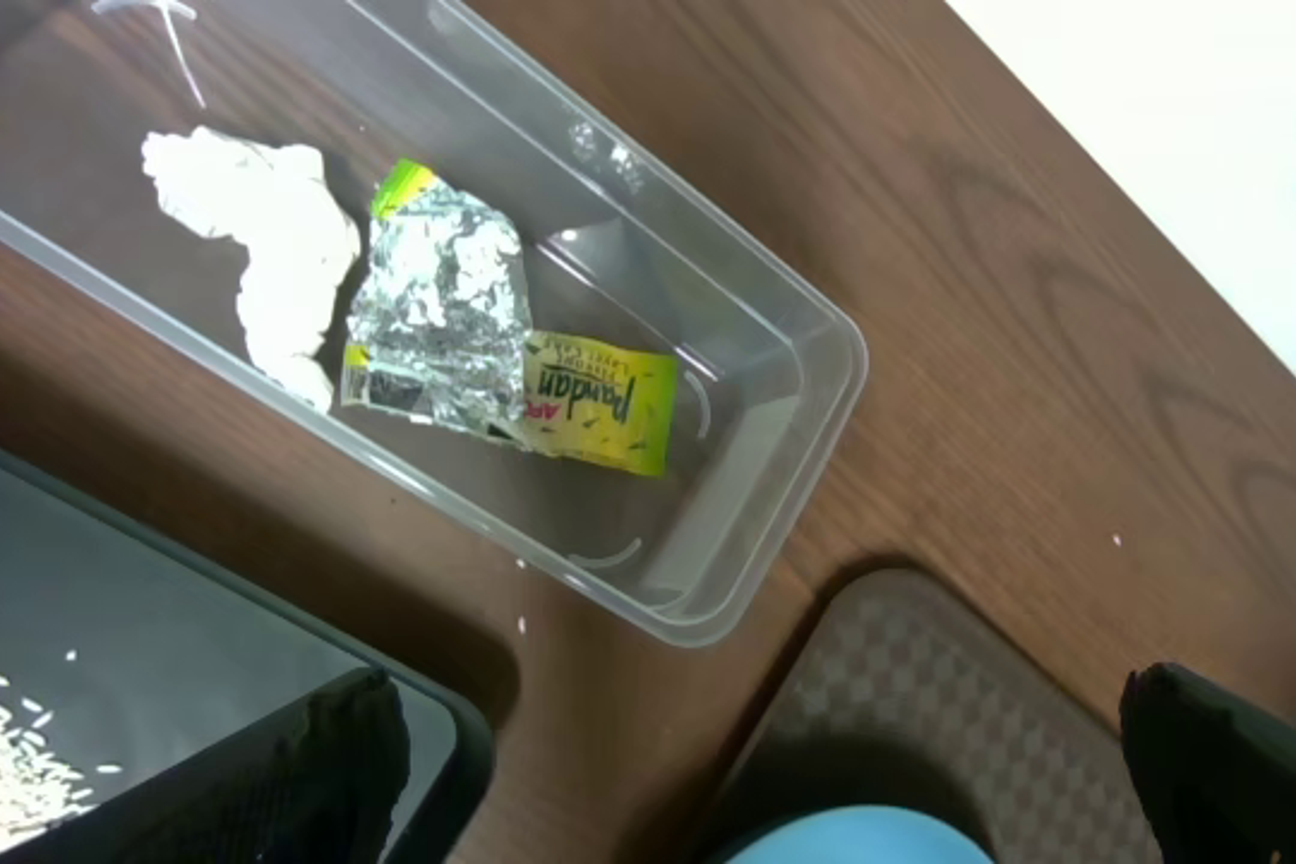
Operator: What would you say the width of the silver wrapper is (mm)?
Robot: approximately 64 mm
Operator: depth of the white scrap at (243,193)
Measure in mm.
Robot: approximately 272 mm
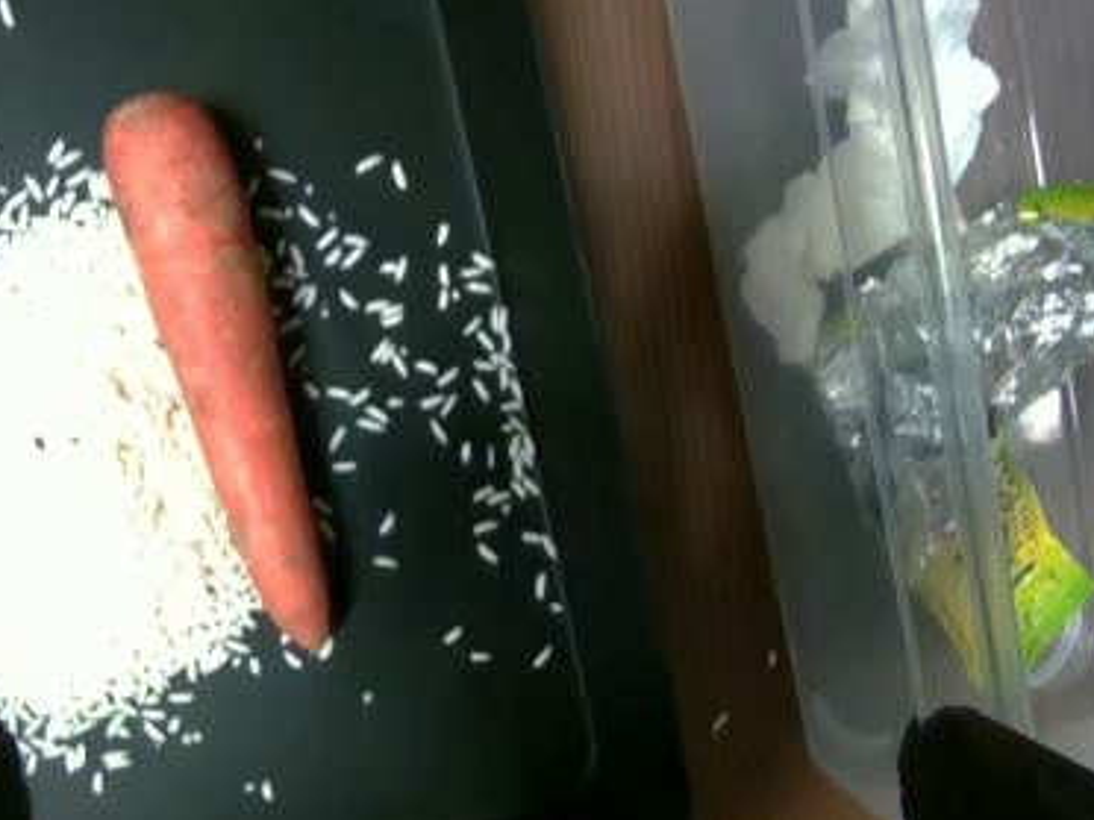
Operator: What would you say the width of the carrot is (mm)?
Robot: approximately 23 mm
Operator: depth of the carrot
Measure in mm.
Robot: approximately 215 mm
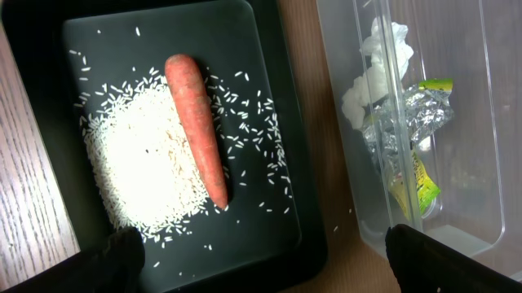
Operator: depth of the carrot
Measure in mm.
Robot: approximately 215 mm
